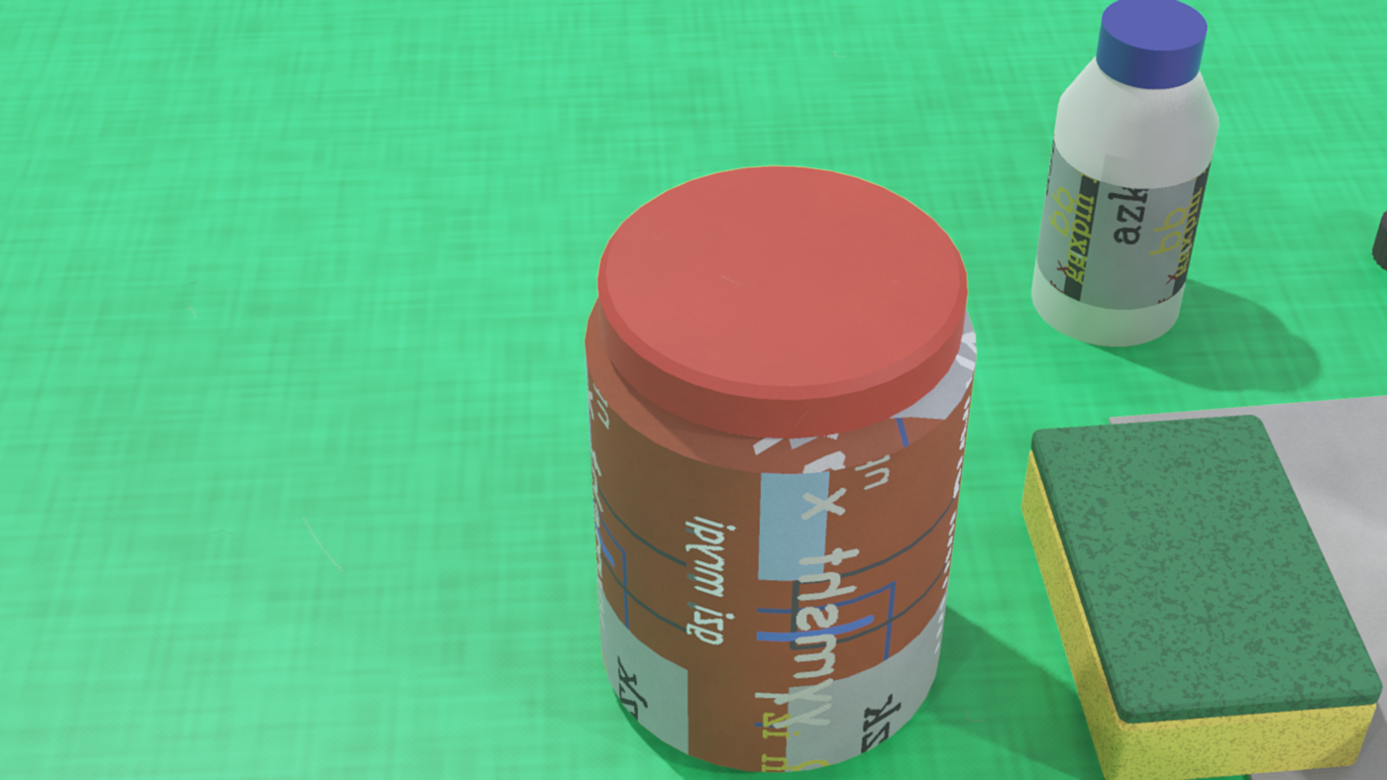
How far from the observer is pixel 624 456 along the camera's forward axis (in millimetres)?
433

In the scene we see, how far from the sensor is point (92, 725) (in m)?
0.501

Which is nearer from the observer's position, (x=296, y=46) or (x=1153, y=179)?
(x=1153, y=179)

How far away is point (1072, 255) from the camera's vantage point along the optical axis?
595 millimetres

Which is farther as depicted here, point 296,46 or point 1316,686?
point 296,46

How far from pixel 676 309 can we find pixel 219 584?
0.608ft

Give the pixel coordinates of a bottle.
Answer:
[1126,178]

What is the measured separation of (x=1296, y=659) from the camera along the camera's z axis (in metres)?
0.474

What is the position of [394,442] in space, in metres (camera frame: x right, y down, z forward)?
(-0.089, 0.016, 0.579)

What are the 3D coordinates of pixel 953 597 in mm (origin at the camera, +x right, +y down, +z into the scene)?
(71, 57, 533)

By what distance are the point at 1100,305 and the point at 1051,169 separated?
4.5 centimetres

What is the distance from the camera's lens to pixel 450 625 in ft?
1.725

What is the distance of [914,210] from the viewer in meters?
0.448

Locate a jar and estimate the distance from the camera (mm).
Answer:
(776, 461), 413 mm

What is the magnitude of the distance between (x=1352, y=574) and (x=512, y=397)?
0.248 meters

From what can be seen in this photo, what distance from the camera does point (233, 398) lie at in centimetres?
59.4

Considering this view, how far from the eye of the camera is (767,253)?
1.432 ft

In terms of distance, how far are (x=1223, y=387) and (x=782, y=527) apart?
0.740ft

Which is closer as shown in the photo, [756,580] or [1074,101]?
[756,580]
